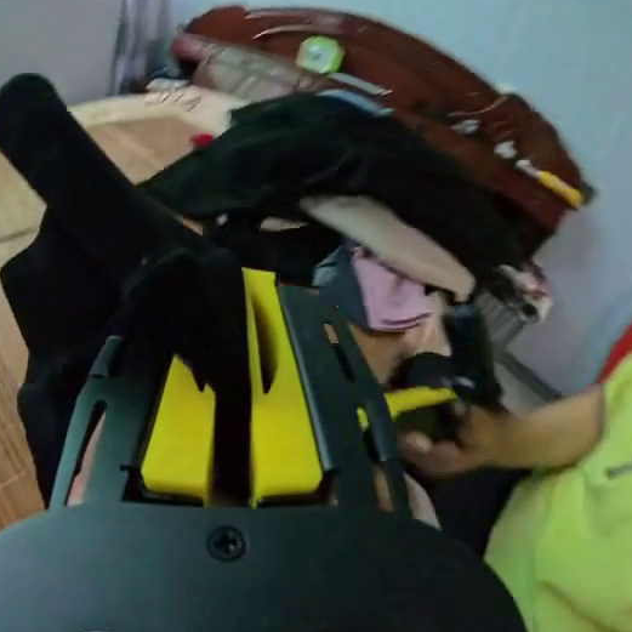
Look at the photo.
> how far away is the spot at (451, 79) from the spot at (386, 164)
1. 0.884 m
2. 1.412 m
1.
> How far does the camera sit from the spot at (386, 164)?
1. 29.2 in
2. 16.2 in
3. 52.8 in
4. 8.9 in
1.
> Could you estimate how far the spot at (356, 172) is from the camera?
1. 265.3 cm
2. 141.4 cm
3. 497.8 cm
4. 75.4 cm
4.
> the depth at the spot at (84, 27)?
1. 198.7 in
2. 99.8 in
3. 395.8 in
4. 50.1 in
4.
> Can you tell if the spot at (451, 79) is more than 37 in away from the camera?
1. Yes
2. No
1.
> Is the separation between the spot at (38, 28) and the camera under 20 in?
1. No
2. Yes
1.
